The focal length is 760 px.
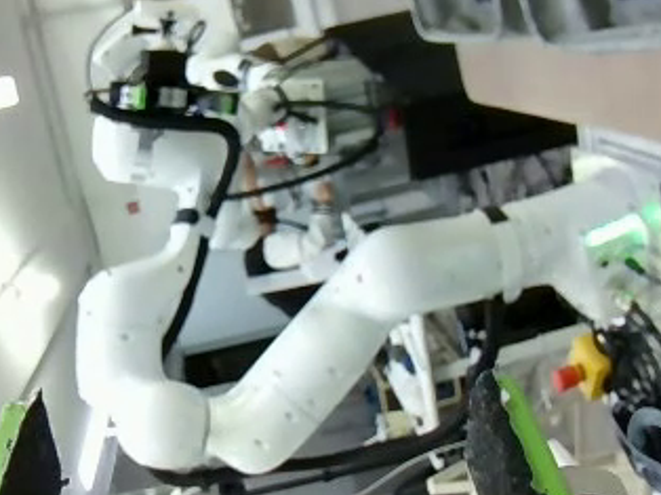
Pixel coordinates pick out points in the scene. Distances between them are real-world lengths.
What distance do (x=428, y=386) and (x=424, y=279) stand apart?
4.897ft

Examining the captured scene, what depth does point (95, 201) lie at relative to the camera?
616.1cm

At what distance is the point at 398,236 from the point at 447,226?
0.244ft

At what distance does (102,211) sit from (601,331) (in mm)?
5587

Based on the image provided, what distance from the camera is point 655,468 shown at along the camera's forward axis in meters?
0.983

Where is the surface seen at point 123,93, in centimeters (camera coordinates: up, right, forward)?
(18.2, -24.3, 87.8)

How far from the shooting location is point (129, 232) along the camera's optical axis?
20.487ft

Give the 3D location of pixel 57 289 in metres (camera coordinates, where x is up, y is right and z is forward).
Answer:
(-0.307, -1.881, 5.137)

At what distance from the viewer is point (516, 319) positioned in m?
3.021

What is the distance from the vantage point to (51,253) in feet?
17.026

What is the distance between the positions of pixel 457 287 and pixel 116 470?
465.1cm

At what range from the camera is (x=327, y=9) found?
6.667 metres

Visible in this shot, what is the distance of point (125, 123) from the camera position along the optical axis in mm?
882

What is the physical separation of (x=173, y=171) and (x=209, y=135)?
0.062 meters

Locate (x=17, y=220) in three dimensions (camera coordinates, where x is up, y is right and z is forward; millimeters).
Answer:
(162, -1964, 4602)

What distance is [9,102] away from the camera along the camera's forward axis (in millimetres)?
4973

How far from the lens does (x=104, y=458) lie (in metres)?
4.874
